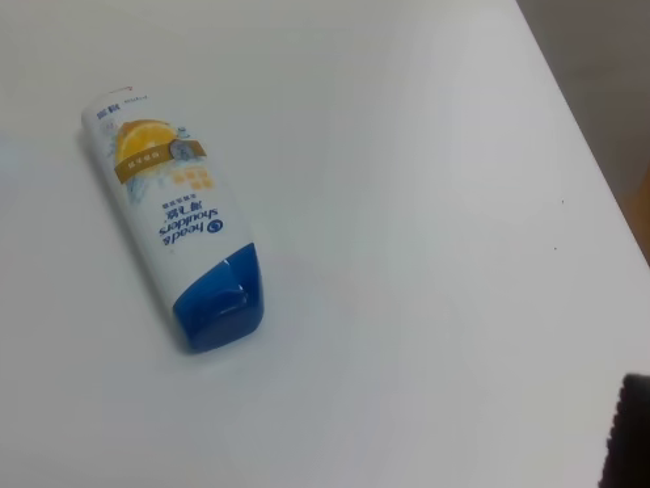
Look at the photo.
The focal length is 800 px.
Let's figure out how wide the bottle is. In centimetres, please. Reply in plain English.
Around 6 cm across.

